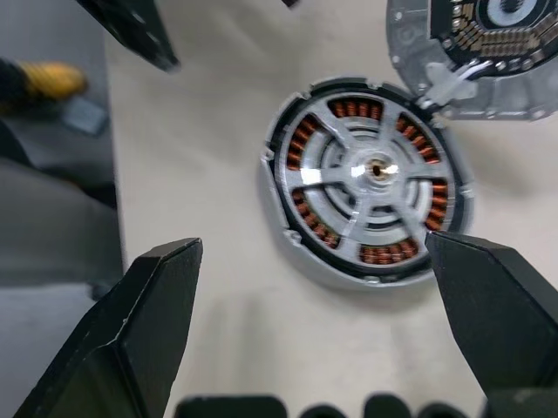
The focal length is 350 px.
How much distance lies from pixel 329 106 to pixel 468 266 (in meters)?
0.096

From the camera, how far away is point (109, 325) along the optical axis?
0.199 ft

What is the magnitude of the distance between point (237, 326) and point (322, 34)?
168mm

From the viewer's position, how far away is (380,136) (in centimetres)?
15.3

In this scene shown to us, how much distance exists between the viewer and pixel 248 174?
0.536ft

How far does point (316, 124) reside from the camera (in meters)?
0.153

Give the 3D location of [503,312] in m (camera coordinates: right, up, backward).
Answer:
(0.047, -0.021, -0.071)

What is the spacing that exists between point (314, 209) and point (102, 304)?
93 mm

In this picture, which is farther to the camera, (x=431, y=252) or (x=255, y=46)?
(x=255, y=46)

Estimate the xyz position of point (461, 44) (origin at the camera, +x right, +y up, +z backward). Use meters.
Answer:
(0.078, 0.069, -0.143)

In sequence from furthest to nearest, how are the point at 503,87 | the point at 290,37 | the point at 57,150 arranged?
the point at 57,150, the point at 290,37, the point at 503,87

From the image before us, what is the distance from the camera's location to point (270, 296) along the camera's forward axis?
0.482ft

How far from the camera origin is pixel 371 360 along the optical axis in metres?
0.146

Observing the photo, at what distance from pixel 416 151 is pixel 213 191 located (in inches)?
3.68

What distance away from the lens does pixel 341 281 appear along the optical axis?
145mm

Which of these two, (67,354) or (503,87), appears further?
(503,87)

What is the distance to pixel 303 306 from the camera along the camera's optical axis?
148mm

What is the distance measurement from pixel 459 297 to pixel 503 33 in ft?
0.375

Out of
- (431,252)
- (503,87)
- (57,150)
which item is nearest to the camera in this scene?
(431,252)

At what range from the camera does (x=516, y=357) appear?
67 millimetres

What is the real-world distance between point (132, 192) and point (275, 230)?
0.213 feet

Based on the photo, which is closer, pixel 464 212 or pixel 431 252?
pixel 431 252

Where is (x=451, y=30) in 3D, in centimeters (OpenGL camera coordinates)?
(7.4, 7.5, -14.3)
